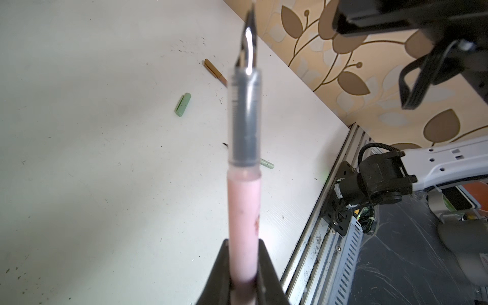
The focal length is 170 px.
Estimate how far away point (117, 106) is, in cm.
31.2
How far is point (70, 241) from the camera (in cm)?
21.6
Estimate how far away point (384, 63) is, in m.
0.503
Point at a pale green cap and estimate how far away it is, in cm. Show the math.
Position in the image: (182, 104)
Edges: (177, 115), (188, 92)
Size in the image = √((188 - 177)² + (115 - 92)²) = 25 px
Actual size ≈ 5.7 cm
Distance from the camera = focal length × actual size / size in the image = 170 × 5.7 / 25 = 38.8 cm
